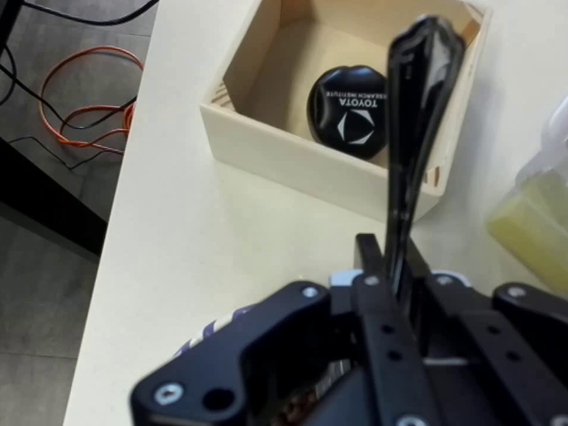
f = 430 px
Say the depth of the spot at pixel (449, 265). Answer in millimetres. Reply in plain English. The z-distance from the camera to the spot at pixel (449, 265) is 268mm.
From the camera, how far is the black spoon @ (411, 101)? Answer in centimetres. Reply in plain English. The depth of the black spoon @ (411, 101) is 13.2cm.
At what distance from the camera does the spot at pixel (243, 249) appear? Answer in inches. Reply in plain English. The camera is separated from the spot at pixel (243, 249) by 10.5in.
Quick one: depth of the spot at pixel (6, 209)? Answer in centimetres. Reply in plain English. From the viewpoint of this photo, the spot at pixel (6, 209) is 54.2cm away.
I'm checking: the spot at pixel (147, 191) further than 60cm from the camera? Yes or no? no
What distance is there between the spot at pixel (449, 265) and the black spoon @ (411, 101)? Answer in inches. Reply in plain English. The spot at pixel (449, 265) and the black spoon @ (411, 101) are 6.5in apart.
